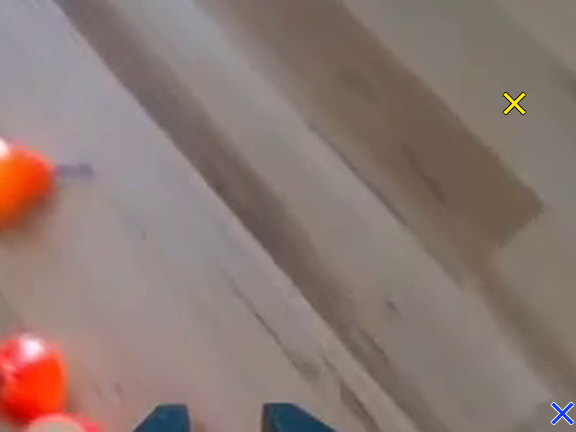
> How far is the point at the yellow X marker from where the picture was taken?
About 0.310 m.
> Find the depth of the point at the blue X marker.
0.271 m or so.
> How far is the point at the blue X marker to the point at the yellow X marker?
The distance is about 0.114 m.
